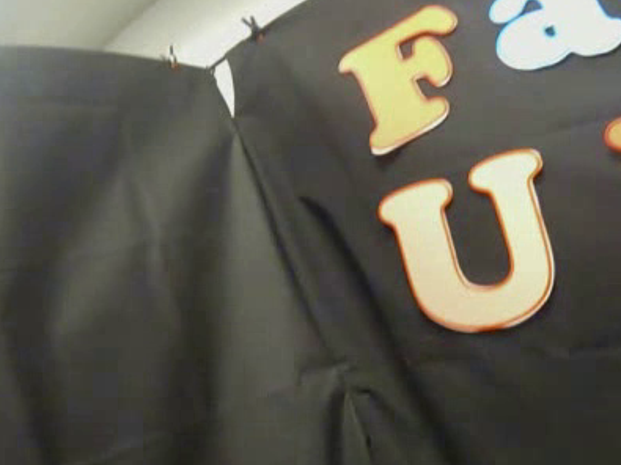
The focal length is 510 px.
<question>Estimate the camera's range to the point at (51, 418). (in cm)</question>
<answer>approximately 70.8 cm</answer>
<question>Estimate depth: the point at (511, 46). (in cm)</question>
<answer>approximately 88.0 cm</answer>
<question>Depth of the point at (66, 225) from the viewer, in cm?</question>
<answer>approximately 91.2 cm</answer>
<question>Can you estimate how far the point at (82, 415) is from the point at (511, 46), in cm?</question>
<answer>approximately 106.0 cm</answer>
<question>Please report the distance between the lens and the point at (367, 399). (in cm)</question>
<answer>approximately 104.7 cm</answer>
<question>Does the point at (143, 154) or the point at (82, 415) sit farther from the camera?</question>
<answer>the point at (143, 154)</answer>
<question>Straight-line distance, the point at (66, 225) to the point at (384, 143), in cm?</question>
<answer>approximately 65.0 cm</answer>
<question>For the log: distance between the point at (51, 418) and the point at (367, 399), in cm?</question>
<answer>approximately 65.5 cm</answer>
